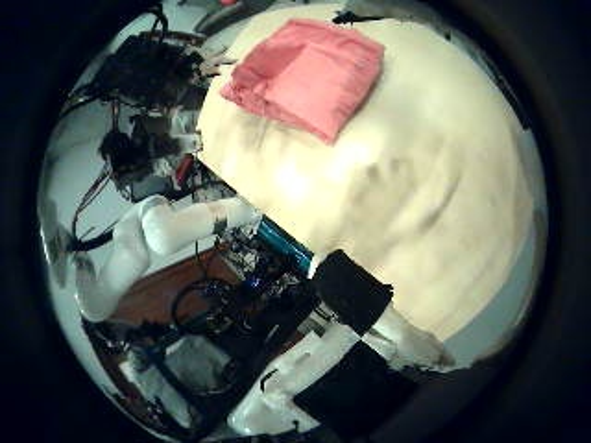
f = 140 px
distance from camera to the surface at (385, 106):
17.9 centimeters
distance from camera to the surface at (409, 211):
20.8 centimeters
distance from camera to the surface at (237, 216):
39.3 centimeters
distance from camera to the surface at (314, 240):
32.8 centimeters
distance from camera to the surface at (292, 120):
25.4 centimeters
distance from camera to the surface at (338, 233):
29.3 centimeters
